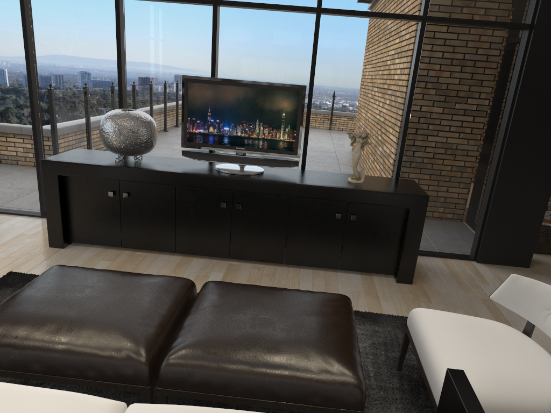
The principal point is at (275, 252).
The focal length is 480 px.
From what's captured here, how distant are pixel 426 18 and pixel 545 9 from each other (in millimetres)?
903

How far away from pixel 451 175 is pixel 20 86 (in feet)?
13.2

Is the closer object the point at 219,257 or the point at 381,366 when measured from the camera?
the point at 381,366

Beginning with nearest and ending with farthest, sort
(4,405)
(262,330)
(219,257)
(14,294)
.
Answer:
(4,405), (262,330), (14,294), (219,257)

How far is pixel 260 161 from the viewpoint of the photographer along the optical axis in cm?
392

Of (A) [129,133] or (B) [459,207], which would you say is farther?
(B) [459,207]

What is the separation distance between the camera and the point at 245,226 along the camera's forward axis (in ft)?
12.8

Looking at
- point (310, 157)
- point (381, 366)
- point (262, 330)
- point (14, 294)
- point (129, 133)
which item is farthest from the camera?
point (310, 157)

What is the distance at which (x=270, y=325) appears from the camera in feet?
6.86

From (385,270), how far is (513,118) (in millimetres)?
1691

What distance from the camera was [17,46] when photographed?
166 inches

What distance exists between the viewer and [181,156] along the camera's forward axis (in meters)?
4.44

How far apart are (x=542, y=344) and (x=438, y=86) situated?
2.27 m

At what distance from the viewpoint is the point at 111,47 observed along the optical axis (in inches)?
164

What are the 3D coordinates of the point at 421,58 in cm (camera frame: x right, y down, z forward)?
(123, -163, 400)

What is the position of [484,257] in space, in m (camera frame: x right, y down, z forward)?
(1.96, 0.05, 4.45)

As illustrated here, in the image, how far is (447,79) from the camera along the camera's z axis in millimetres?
4035

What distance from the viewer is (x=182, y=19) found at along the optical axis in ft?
13.2

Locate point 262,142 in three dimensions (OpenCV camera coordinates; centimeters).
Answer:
(-11, -89, 386)

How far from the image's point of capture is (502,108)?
4.08 m

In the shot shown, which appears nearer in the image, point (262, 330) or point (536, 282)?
point (262, 330)

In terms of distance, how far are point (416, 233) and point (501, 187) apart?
1.12 metres

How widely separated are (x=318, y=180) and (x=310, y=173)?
0.27 metres
